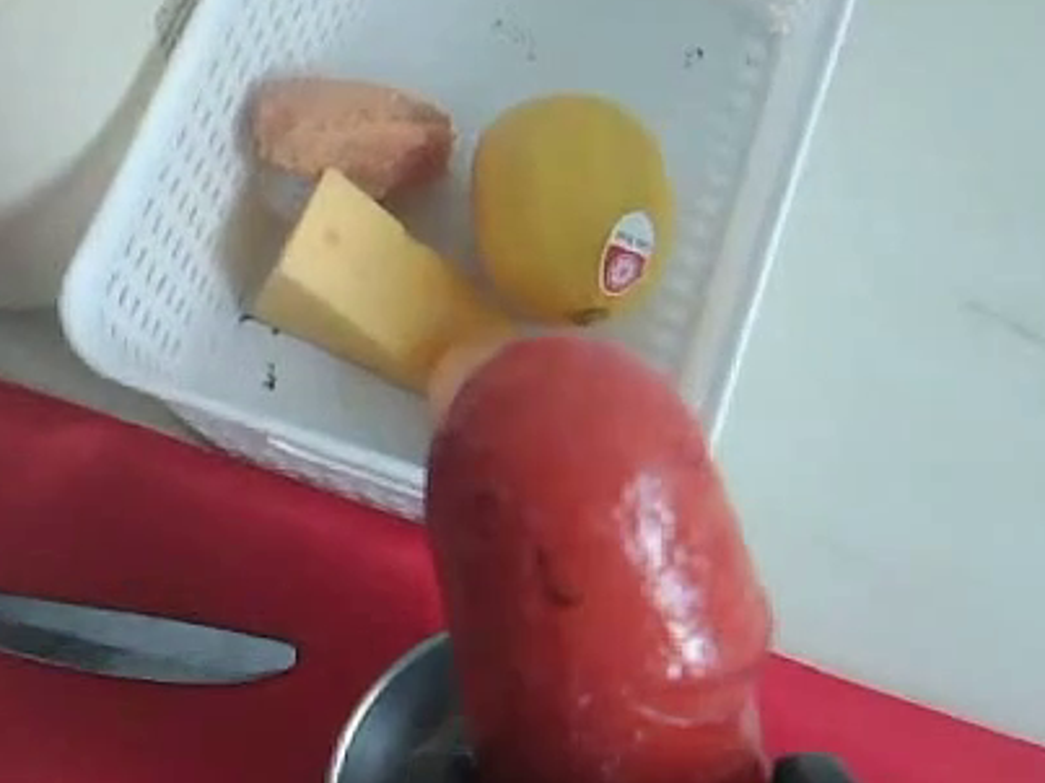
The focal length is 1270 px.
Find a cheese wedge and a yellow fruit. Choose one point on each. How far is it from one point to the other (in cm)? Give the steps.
Cheese wedge: at (356, 286), depth ≈ 33.9 cm
Yellow fruit: at (571, 187), depth ≈ 33.9 cm
Offset across the image ≈ 6.3 cm
Depth offset = 33.9 - 33.9 = 0.0 cm
Straight-line distance = √(offset across the image² + depth offset²) = √(6.3² + 0.0²) = 6.3 cm
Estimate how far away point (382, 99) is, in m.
0.351
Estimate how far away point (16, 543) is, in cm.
34.6
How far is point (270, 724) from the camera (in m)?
0.343
